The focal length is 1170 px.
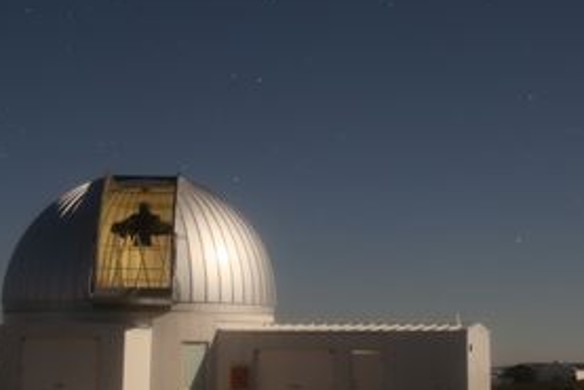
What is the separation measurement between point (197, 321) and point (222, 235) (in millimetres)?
2813

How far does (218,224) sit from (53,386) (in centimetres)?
689

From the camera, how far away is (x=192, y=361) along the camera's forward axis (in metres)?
33.7

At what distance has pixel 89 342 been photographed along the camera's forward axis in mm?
31534

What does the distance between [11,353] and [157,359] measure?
3960mm

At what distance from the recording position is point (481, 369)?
33.9 metres

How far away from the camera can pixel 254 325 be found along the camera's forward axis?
35.6 metres

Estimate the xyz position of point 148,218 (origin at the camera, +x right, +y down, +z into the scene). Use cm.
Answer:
(-418, 67, 3447)

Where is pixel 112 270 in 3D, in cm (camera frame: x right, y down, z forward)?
(-515, 217, 3412)

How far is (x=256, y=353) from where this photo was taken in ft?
110

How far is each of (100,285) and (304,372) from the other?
20.5ft

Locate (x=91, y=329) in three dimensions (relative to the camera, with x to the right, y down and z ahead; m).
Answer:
(-5.29, 3.56, 31.52)

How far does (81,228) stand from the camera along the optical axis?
34.1 metres

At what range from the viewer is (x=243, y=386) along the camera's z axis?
3319cm

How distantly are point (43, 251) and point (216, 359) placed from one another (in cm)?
591

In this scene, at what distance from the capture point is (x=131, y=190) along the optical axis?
116ft

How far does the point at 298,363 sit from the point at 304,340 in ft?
2.19

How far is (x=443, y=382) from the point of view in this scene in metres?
32.5
